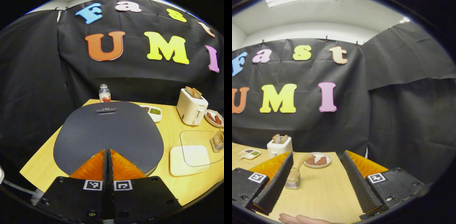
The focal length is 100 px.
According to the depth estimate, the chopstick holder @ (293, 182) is 0.27 m from the camera.
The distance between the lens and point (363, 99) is 0.96 m.
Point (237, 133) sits 0.52 m from the camera.
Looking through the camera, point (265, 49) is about 0.62 m away.
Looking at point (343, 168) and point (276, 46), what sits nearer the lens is point (343, 168).
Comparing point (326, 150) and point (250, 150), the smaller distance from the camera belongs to point (250, 150).
